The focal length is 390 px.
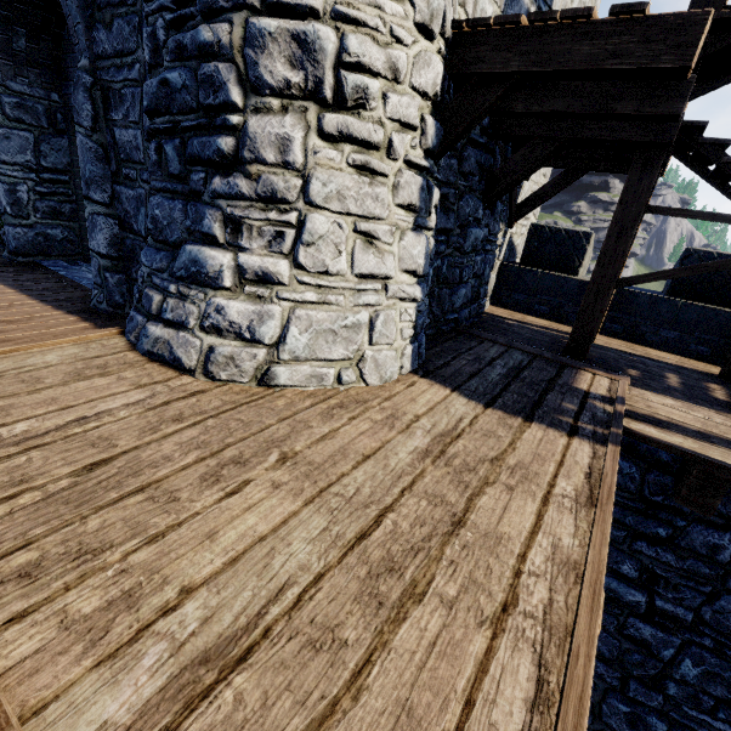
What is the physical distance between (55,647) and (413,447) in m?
2.38

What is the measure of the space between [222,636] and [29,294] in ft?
20.5

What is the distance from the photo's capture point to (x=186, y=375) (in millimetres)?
3814

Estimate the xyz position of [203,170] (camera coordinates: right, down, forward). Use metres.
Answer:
(-1.52, -1.84, 3.65)

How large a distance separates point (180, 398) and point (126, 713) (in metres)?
2.33

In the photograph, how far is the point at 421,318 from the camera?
4.76 meters

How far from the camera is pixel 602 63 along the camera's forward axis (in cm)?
304

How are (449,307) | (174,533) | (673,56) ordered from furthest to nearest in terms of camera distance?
(449,307) > (673,56) > (174,533)

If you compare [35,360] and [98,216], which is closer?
[35,360]

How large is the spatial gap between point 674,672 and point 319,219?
21.1 ft

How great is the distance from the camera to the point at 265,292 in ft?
11.8

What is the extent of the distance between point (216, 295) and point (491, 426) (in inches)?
114

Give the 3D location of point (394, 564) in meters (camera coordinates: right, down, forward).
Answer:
(0.16, 1.10, 2.18)

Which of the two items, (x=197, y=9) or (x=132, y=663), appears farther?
(x=197, y=9)

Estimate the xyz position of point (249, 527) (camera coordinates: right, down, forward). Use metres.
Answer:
(-0.67, 0.93, 2.26)

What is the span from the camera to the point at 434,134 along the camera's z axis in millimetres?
3736

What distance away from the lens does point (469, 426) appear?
3.70 m

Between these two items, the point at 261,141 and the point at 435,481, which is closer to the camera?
the point at 435,481

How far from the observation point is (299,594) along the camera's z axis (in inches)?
77.3

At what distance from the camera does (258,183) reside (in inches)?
132

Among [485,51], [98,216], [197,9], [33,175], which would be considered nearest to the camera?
[197,9]

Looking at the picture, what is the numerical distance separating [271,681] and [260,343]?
2621 mm

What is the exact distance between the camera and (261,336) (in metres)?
3.63
